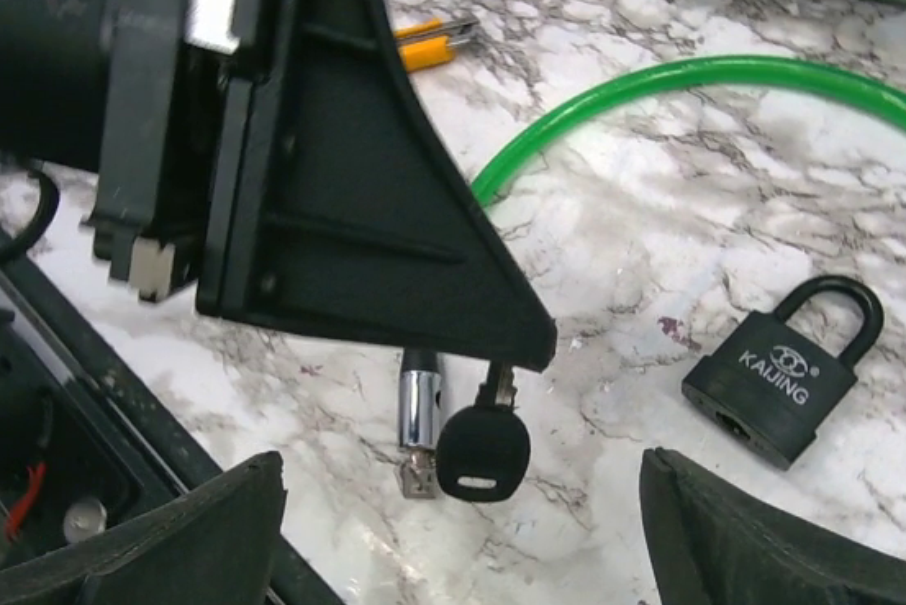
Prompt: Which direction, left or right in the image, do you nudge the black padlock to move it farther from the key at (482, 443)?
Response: Right.

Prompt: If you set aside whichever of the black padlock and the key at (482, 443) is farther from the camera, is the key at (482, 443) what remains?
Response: Yes.

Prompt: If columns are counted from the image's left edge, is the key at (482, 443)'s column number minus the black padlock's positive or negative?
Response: Negative.

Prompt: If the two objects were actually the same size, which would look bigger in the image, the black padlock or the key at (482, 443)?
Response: The key.

